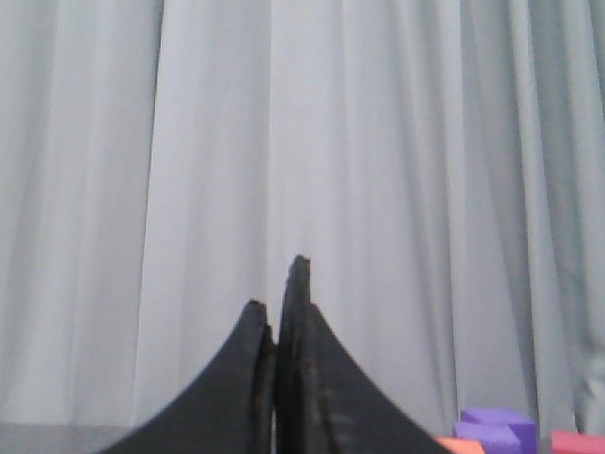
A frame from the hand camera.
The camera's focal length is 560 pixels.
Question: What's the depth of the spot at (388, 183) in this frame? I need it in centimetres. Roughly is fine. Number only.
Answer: 80

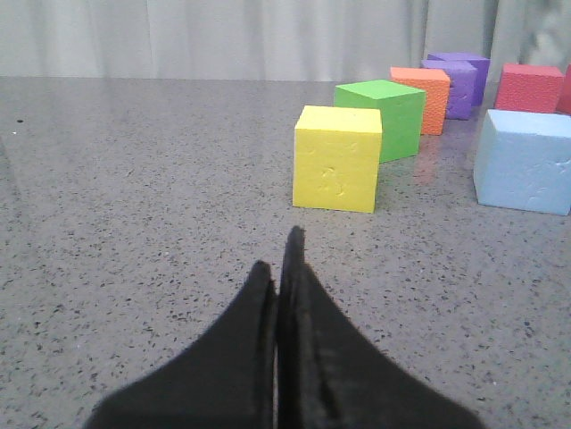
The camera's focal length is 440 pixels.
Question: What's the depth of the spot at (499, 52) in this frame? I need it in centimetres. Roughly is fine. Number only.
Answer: 71

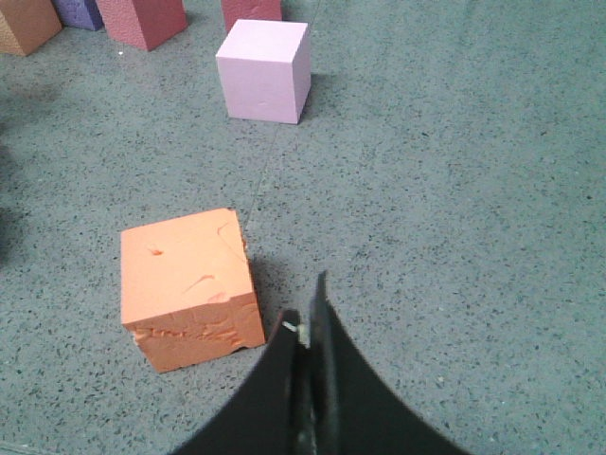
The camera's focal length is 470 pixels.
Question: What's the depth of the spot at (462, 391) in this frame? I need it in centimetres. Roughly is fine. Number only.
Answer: 25

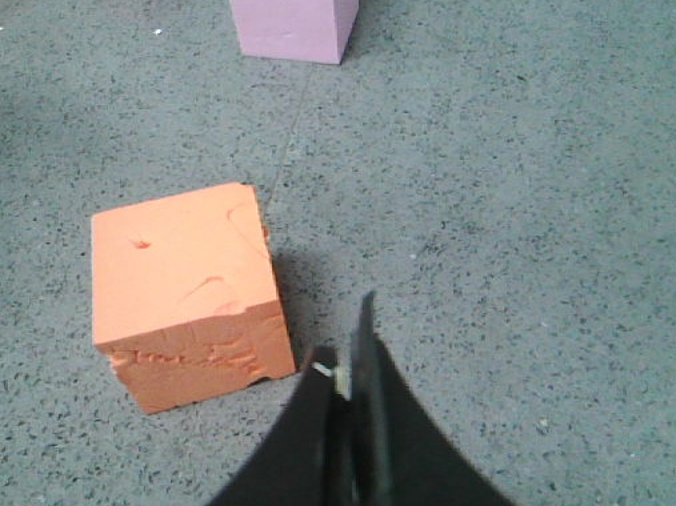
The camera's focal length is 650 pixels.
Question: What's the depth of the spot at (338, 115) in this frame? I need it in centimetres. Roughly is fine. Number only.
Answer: 37

